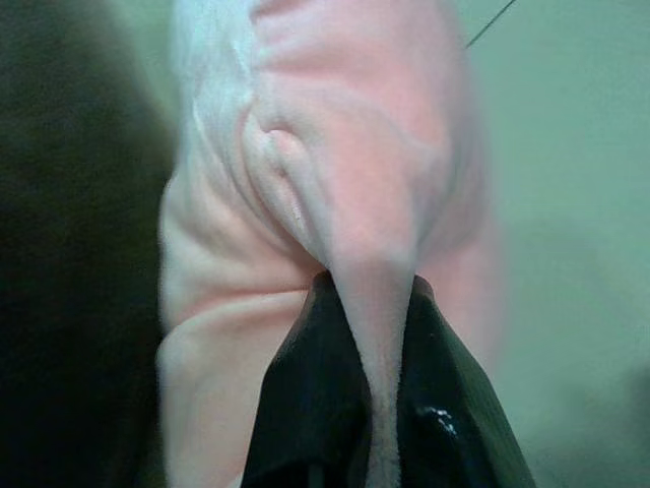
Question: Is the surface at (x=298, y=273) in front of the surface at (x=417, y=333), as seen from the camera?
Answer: No.

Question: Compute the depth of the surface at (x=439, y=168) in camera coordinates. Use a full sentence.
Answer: The z-distance from the camera to the surface at (x=439, y=168) is 0.095 meters.

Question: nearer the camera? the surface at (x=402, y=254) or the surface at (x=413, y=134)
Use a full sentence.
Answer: Comparing the surface at (x=402, y=254) with the surface at (x=413, y=134), the nearer to the camera is the surface at (x=402, y=254).

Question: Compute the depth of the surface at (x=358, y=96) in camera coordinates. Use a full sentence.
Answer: The distance from the camera to the surface at (x=358, y=96) is 0.096 meters.

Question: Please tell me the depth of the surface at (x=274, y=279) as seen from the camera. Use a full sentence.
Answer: From the viewpoint of this photo, the surface at (x=274, y=279) is 0.113 meters away.

